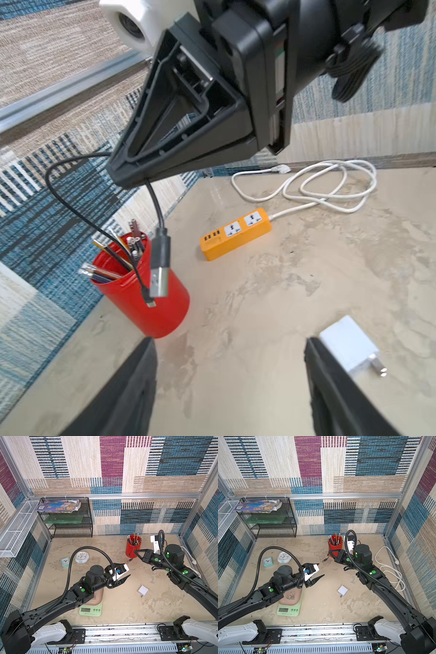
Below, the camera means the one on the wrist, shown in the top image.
Question: How much further along its pointing direction must the tool tip go to reach the level of the white charger block at pixel (347, 349)? Reply in plain English.
Answer: It's 133 millimeters.

Question: How much further along its pointing direction must the tool tip go to reach the level of the orange power strip at pixel (236, 233)? Reply in plain English.
Answer: It's 383 millimeters.

Question: How far is the orange power strip at pixel (236, 233) laterally from where the fingertips are? Reply in plain English.
Answer: Looks like 5 millimeters right.

Question: What side-to-side motion aligns the claw with the white charger block at pixel (347, 349)? Reply in plain English.
Answer: 139 millimeters right, roughly.

